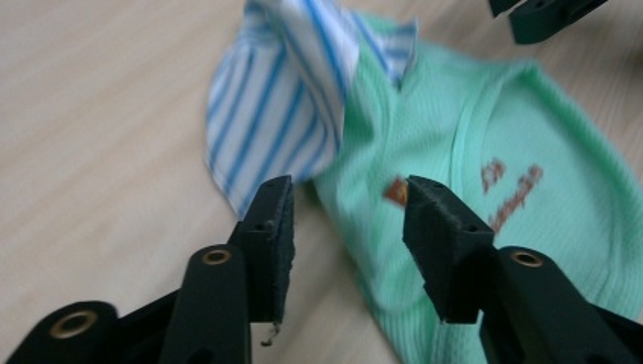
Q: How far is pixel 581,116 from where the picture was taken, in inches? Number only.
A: 7.4
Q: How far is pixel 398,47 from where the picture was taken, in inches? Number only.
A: 7.5
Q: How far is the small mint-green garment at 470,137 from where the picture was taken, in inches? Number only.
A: 7.0
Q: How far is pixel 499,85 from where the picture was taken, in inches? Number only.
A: 7.5
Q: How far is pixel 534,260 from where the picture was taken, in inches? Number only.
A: 2.7
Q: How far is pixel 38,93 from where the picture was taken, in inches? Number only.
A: 6.9
